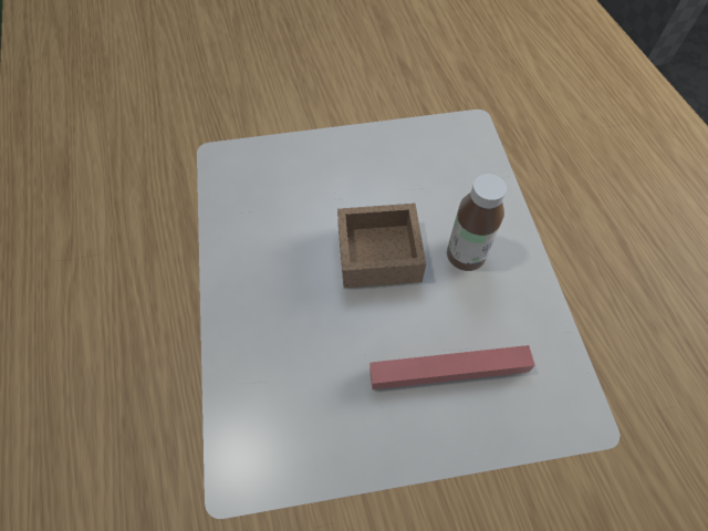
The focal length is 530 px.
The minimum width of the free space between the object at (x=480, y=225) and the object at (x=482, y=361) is 9.7 cm.
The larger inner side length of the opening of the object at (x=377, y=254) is 6.9 cm.
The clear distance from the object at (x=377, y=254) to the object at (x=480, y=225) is 3.2 cm.
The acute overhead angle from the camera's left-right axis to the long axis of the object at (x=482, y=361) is 6°.
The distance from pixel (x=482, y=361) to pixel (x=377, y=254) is 15.8 cm.
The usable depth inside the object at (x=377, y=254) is 3.0 cm.
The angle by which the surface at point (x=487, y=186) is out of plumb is 90°.
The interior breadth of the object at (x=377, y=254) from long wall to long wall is 6.1 cm.
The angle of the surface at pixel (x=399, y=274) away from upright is 0°.
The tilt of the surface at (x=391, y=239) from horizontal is 0°.
